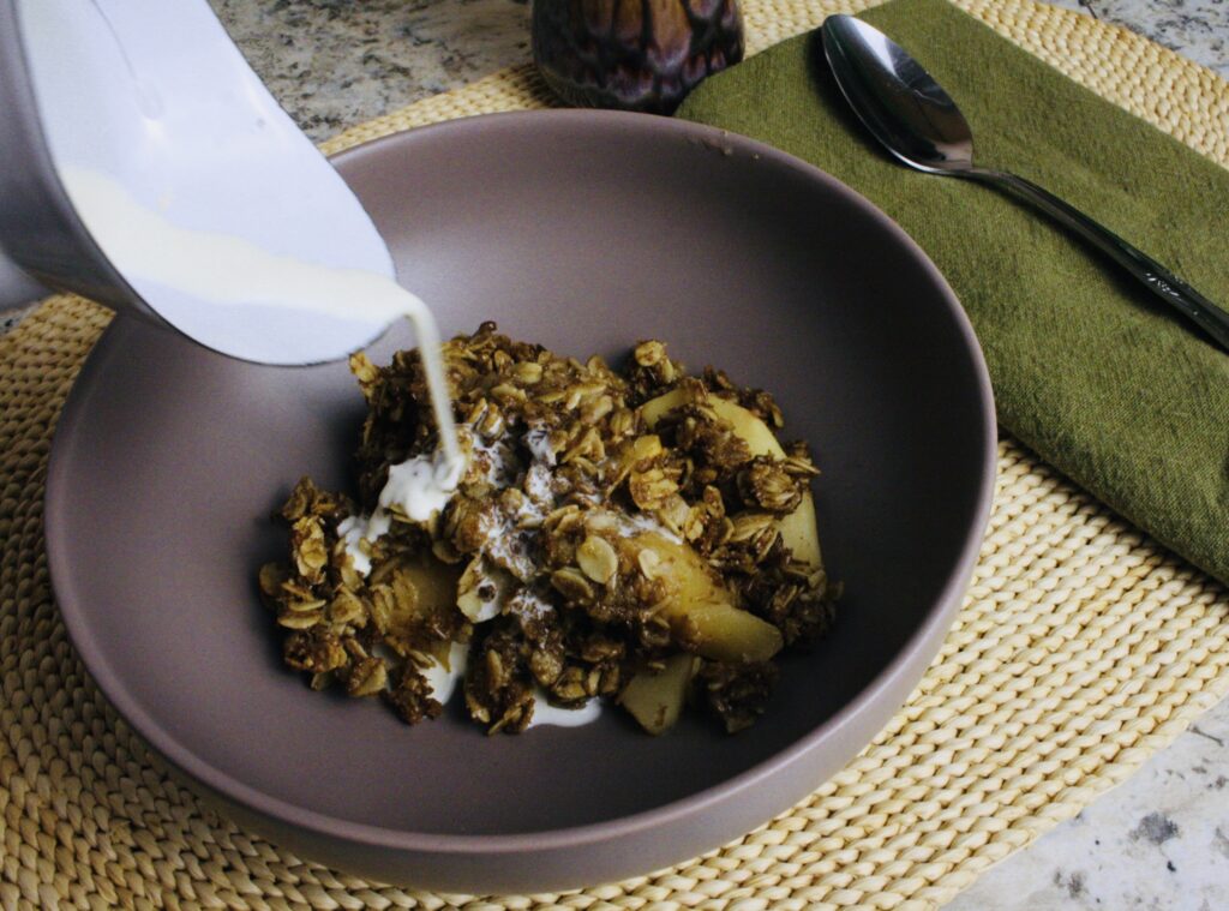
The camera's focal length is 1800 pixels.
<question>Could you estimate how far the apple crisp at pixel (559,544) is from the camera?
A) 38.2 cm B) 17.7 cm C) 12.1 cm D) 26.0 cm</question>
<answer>A</answer>
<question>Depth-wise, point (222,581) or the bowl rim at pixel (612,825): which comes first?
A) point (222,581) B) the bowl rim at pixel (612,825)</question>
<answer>B</answer>
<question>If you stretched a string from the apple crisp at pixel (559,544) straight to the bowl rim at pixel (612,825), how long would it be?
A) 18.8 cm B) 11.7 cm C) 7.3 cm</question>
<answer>C</answer>
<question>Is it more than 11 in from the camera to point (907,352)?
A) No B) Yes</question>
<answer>B</answer>
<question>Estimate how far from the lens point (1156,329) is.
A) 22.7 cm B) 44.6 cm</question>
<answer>B</answer>
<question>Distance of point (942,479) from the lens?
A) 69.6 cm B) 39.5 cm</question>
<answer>B</answer>
